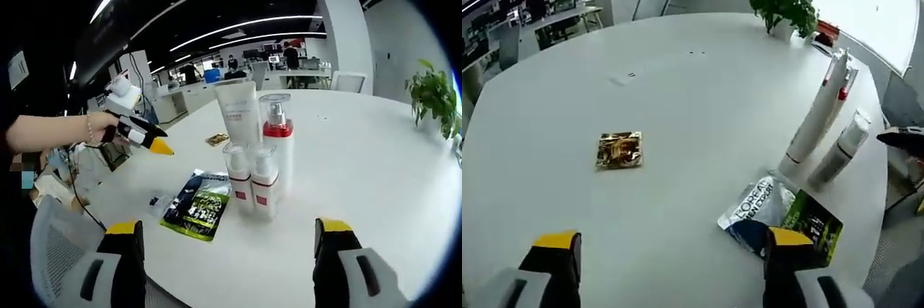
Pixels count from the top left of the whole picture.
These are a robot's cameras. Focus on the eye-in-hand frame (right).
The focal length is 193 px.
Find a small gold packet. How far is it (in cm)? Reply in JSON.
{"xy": [620, 149], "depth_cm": 27.0}
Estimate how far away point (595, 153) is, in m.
0.267
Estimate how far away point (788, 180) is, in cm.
22.6
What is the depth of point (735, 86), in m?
0.388
